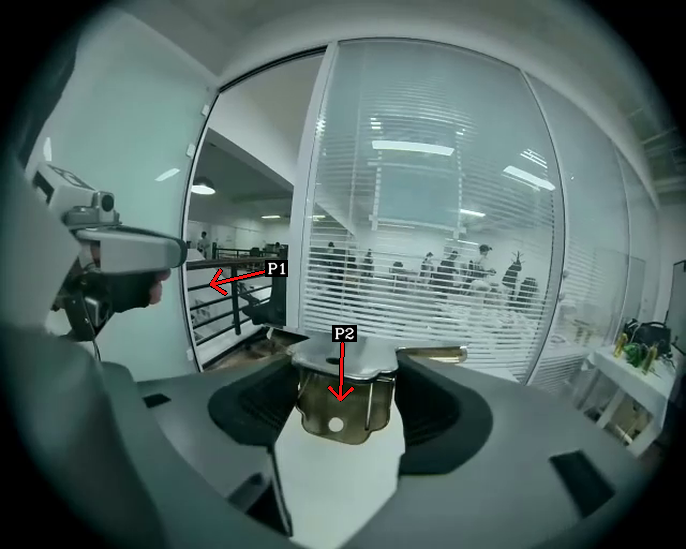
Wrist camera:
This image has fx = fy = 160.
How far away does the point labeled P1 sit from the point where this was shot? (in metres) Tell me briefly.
Estimated at 1.310 m.
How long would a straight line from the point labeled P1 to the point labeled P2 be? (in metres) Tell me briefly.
Around 1.801 m, point to point.
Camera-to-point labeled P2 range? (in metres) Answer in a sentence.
It's roughly 0.058 m from the lens.
